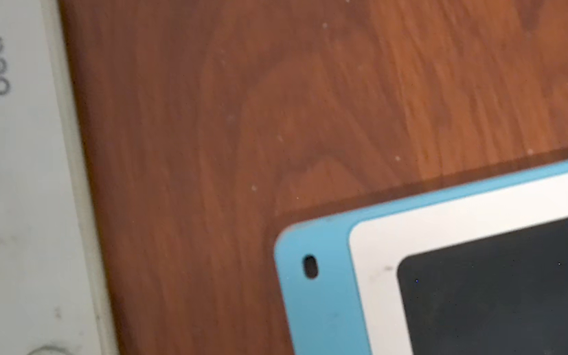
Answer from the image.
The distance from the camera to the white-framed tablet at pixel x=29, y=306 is 10.3 centimetres.
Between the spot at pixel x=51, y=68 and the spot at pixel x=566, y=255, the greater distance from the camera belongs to the spot at pixel x=51, y=68.
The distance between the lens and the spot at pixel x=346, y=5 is 10.7 centimetres.
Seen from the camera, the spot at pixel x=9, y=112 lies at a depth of 11.2 centimetres.
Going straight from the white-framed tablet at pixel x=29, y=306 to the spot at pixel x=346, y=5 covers 8.8 centimetres.
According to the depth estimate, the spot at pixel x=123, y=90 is 11.0 centimetres from the camera.
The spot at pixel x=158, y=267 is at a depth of 10.3 centimetres.
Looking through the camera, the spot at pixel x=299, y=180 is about 10.2 centimetres away.
